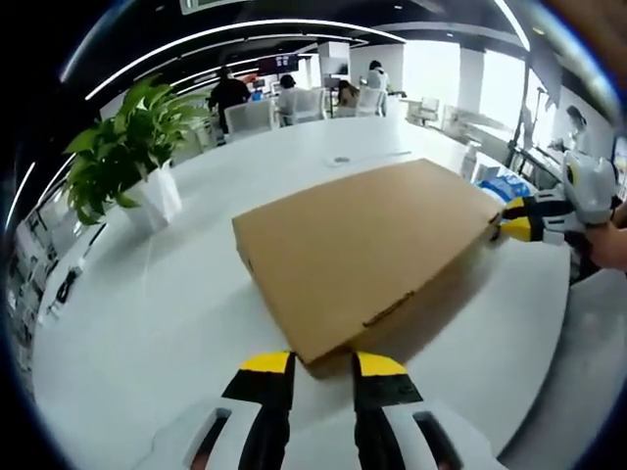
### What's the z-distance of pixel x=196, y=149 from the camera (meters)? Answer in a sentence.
Pixel x=196, y=149 lies at roughly 2.284 m from the camera.

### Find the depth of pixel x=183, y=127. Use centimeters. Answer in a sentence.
Relative to the camera, pixel x=183, y=127 sits at a depth of 32.2 cm.

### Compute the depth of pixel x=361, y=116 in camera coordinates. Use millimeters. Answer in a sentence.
Relative to the camera, pixel x=361, y=116 sits at a depth of 2482 mm.

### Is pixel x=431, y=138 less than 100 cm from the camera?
yes

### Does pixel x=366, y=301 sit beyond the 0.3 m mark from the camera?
no

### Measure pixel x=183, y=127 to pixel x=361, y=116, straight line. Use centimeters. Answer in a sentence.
The real-world distance between pixel x=183, y=127 and pixel x=361, y=116 is approximately 291.1 cm.

